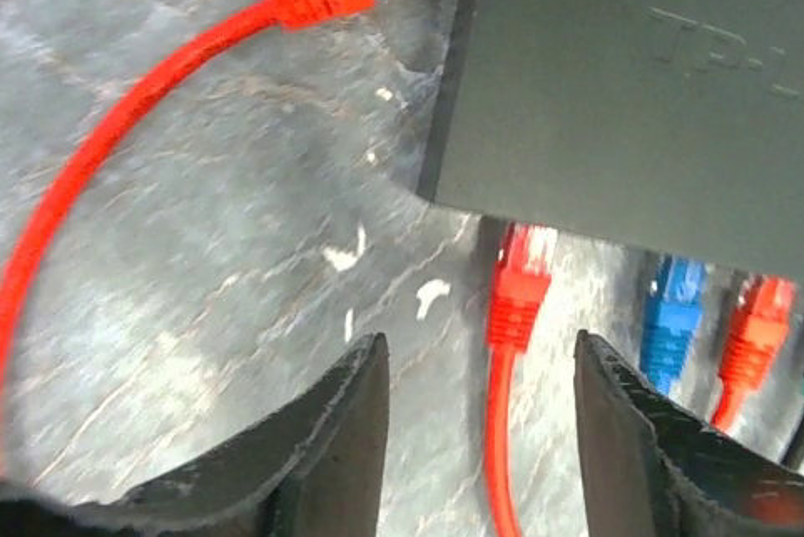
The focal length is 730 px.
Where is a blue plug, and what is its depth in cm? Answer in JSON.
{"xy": [676, 313], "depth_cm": 19.1}
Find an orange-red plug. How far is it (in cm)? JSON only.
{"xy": [764, 327], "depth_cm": 19.9}
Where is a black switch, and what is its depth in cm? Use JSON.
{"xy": [709, 94], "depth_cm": 17.3}
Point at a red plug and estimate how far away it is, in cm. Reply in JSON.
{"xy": [519, 276], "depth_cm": 17.8}
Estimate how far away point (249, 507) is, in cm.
6.5
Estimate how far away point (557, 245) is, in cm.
19.6
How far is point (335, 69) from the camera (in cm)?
17.4
